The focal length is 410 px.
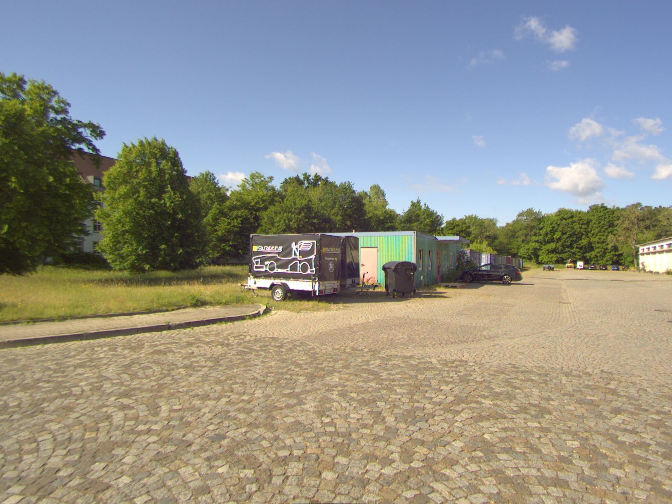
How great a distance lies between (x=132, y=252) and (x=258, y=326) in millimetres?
30443

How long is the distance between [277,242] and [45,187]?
18.7 metres

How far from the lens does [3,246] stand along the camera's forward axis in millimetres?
25506

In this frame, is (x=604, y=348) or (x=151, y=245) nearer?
(x=604, y=348)

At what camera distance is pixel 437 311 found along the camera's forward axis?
38.2ft

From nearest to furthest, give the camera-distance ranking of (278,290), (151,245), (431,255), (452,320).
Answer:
(452,320)
(278,290)
(431,255)
(151,245)

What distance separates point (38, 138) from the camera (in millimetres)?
24880

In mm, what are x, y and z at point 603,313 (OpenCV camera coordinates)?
(7852, 1737, 12196)

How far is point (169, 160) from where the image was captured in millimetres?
38616

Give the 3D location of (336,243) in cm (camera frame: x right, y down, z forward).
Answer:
(2, -29, 1514)

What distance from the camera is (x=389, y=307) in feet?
41.6

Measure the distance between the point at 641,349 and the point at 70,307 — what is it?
12110 mm

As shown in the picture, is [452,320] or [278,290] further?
[278,290]

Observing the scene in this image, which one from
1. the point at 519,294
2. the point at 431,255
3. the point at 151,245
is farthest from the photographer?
the point at 151,245

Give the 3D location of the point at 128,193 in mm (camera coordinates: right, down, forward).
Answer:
(-19287, -5181, 38265)

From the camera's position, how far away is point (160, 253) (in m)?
36.0

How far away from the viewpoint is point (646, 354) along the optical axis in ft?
22.1

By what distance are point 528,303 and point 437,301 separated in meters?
3.31

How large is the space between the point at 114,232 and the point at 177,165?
806cm

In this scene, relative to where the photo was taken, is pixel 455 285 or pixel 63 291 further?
pixel 455 285

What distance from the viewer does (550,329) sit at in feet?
30.0

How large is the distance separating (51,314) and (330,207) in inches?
2061

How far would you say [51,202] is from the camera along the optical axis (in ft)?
74.5
